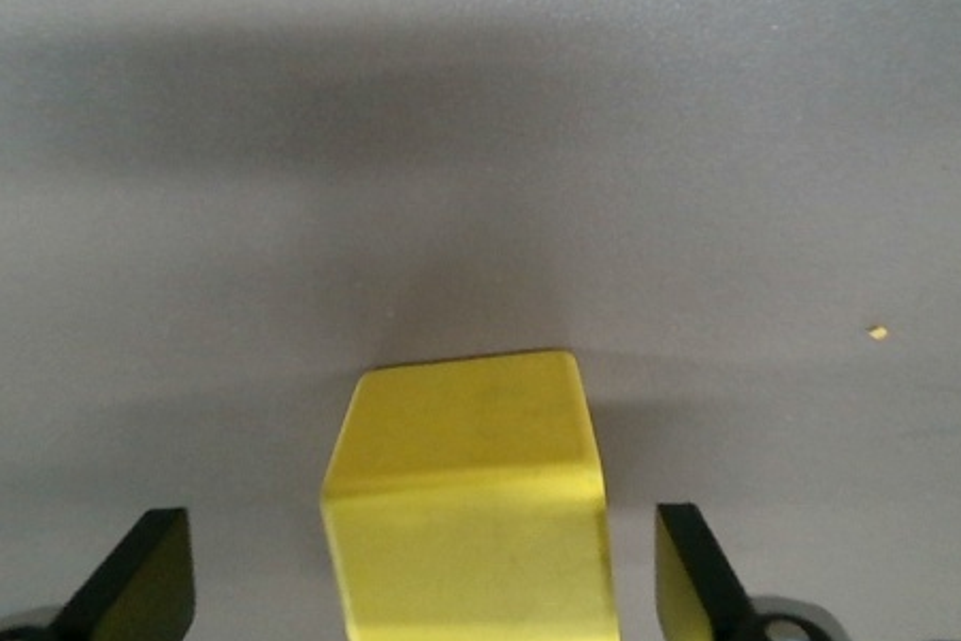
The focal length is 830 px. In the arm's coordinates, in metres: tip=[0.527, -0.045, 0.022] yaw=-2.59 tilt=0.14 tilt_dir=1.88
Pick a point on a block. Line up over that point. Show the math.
Block: pixel (474, 552)
Where the gripper would land: (424, 524)
Offset right in the picture ≈ 0.011 m
Offset up in the picture ≈ 0.008 m (measured in the arm's xy plane; from this camera angle, the point appears below the landing spot)
Picture right, in the arm's axes = (cos(yaw), sin(yaw)) = (cos(-2.59), sin(-2.59)) = (-0.852, -0.524)
Picture up, in the arm's axes = (-sin(yaw), cos(yaw)) = (0.524, -0.852)
Move = offset right · picture right + offset up · picture up = 0.011 · (-0.852, -0.524) + 0.008 · (0.524, -0.852) = (-0.005, -0.013) m
New position = tip + move = (0.527, -0.045) + (-0.005, -0.013) = (0.522, -0.058) m
Length of the move = √((-0.005)² + (-0.013)²) = 0.014 m
Lined up to begin with (within 0.02 m)? 0.014 < 0.02, so yes
